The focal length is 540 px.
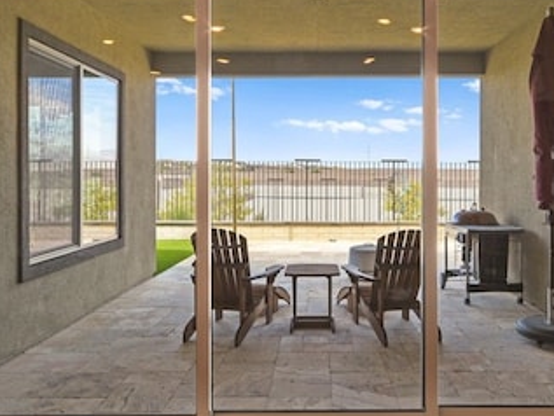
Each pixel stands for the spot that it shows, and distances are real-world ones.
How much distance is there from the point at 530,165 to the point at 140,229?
2.68m

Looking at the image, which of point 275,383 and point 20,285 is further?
point 20,285

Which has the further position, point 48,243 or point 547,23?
point 48,243

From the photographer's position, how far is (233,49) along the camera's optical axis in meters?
2.98

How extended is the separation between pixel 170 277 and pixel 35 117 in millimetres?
1467

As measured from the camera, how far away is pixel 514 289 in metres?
3.64

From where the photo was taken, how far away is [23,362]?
3.40 metres

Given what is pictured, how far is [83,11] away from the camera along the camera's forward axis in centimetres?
367

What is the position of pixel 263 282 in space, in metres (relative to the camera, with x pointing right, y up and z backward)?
(-0.08, -0.45, -3.33)

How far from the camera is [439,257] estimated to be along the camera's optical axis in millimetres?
2876

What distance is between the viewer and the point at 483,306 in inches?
139

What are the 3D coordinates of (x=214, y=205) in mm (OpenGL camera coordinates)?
(-334, 19, -2964)

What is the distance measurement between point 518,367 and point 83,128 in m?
3.48

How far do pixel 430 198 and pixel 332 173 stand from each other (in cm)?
69

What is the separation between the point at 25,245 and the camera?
12.4 ft

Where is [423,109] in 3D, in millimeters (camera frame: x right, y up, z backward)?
(783, 525, -2776)

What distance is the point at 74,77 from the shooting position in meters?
4.18

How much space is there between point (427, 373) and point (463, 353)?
610 millimetres

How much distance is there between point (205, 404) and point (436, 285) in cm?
134

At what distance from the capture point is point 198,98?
9.39 ft
